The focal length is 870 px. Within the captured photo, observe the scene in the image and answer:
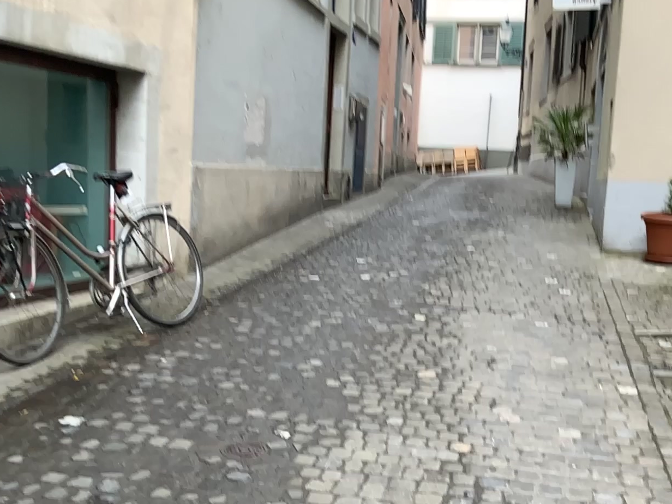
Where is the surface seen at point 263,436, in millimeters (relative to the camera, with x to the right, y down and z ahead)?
(-297, 763, 3604)

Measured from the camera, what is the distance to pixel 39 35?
4686 millimetres

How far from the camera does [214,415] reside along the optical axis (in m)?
3.82

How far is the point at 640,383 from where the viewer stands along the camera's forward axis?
14.7 feet

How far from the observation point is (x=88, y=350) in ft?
15.5

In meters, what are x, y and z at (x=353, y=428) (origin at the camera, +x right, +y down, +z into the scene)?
(0.08, 0.76, 3.72)

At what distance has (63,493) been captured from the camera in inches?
119

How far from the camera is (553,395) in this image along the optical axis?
13.9 ft

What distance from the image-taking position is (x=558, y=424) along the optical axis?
3.83m

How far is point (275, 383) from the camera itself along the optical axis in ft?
14.1

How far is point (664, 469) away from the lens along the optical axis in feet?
11.1

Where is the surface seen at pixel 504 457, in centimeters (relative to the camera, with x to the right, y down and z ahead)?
(68, 83, 346)
